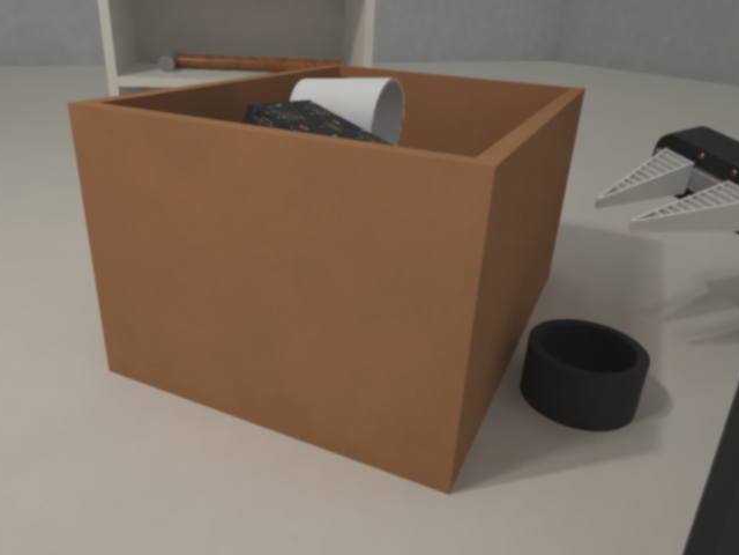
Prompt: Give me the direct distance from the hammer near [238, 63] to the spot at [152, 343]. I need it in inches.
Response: Approx. 29.1 in

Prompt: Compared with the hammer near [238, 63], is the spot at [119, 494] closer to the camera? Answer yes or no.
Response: Yes

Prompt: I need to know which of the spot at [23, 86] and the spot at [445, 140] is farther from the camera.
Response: The spot at [23, 86]

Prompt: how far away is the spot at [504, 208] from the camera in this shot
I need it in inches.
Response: Approx. 13.9 in

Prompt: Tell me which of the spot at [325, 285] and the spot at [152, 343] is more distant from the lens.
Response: The spot at [152, 343]

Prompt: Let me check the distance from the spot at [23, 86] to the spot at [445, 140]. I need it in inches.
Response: Approx. 67.9 in

